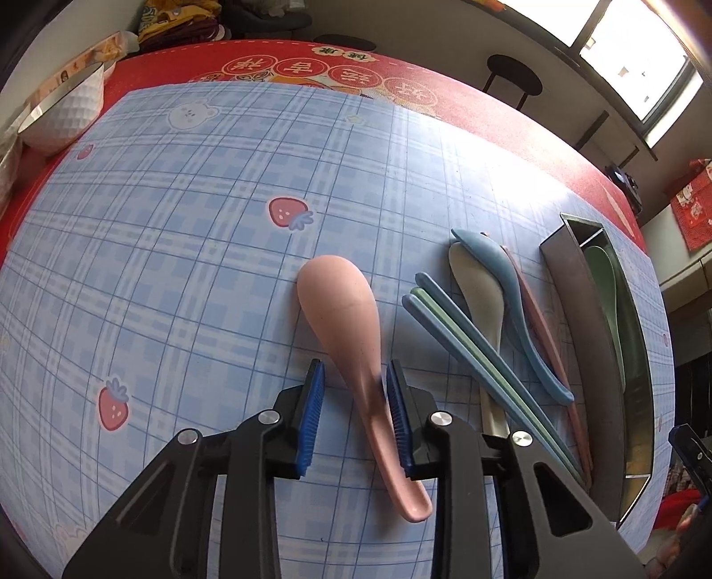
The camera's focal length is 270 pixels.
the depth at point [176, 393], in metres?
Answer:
0.110
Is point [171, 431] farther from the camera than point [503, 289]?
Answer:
no
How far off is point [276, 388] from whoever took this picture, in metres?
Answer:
0.123
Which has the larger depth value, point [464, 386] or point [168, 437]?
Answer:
point [464, 386]
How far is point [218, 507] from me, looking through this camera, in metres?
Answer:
0.093
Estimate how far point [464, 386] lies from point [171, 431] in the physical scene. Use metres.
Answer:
0.160
